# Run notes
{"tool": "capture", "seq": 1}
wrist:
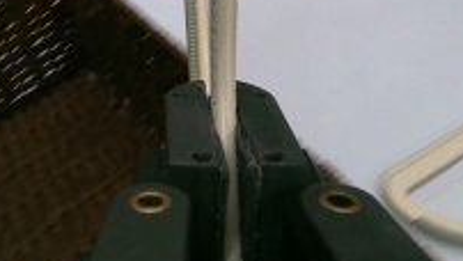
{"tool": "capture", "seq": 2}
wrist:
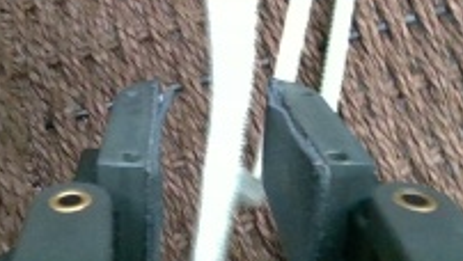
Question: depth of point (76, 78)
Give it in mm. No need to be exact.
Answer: 184 millimeters

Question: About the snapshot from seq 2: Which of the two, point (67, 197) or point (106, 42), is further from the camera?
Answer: point (106, 42)

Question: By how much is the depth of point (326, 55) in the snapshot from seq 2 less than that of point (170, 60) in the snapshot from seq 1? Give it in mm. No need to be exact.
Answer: 72 millimeters

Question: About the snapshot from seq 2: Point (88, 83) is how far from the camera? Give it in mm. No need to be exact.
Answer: 184 millimeters

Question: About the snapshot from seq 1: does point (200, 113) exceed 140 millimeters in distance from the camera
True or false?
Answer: false

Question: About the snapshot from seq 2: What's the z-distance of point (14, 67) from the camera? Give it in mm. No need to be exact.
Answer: 182 millimeters

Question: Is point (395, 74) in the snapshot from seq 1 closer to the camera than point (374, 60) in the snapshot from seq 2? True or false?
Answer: false

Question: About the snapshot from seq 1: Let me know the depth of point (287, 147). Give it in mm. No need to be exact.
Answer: 87 millimeters

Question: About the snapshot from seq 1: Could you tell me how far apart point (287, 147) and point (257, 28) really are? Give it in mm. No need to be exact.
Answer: 363 millimeters

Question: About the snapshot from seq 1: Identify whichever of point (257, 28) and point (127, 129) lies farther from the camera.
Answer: point (257, 28)

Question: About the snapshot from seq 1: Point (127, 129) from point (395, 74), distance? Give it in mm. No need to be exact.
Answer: 218 millimeters

